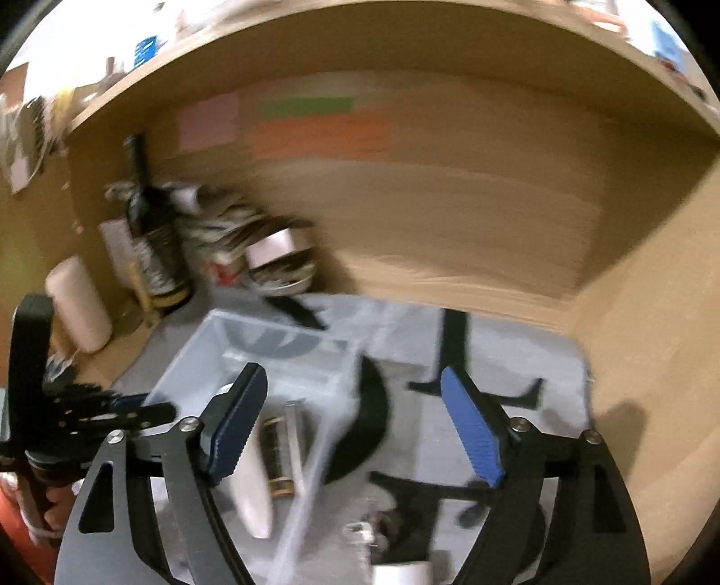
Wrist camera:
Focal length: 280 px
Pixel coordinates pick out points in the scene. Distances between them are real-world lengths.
### Distance between the spot at pixel (117, 245) and the spot at pixel (421, 344) please
Tell me briefly.
I get 20.4 inches.

### Which is the more faraway one, the spot at pixel (484, 414) or the spot at pixel (226, 299)? Tell me briefly.
The spot at pixel (226, 299) is further away.

### Give a pixel on the bin, and its distance along the optical axis in inches. Write "NOT_FOUND" for anything that's not in the picture.
(270, 360), 11.7 inches

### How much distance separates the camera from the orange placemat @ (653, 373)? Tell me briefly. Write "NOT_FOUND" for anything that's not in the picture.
NOT_FOUND

